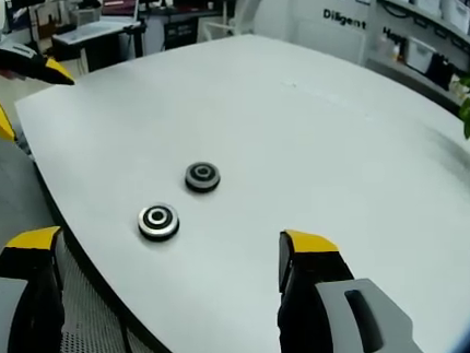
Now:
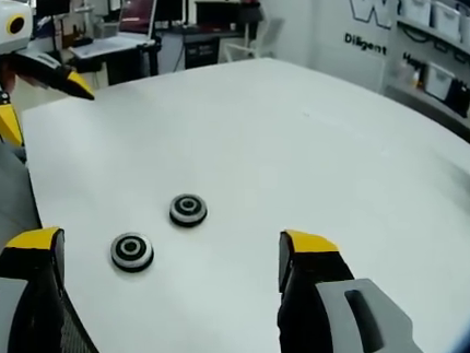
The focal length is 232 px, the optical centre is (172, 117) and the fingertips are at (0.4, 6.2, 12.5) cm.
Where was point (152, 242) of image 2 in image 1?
[176, 209]
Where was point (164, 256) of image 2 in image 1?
[185, 226]
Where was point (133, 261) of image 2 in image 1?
[161, 230]
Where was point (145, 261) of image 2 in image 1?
[172, 229]
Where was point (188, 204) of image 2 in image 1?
[203, 171]
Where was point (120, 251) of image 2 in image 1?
[148, 221]
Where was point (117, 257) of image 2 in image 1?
[145, 227]
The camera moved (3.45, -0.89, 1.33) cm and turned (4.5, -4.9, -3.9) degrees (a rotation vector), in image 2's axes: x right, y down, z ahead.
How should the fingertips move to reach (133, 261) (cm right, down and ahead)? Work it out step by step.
Same point in image 1: (161, 230)
Lens distortion: too large to triangulate
Depth by eye ≈ 18.5 cm
Right of the camera ≈ -3.7 cm
Down from the camera ≈ 13.6 cm
Offset = (right, down, depth) - fingertips = (-3.7, 13.6, 18.5) - (0.4, 6.2, 12.5) = (-4.1, 7.4, 6.0) cm
Between the fingers? no
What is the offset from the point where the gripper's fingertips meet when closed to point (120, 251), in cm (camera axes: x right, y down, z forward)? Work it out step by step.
Same point in image 1: (148, 221)
Lens distortion: too large to triangulate
Depth by eye ≈ 19.4 cm
Right of the camera ≈ -5.1 cm
Down from the camera ≈ 13.1 cm
Offset = (right, down, depth) - fingertips = (-5.1, 13.1, 19.4) - (0.4, 6.2, 12.5) = (-5.5, 6.9, 6.9) cm
Between the fingers? no
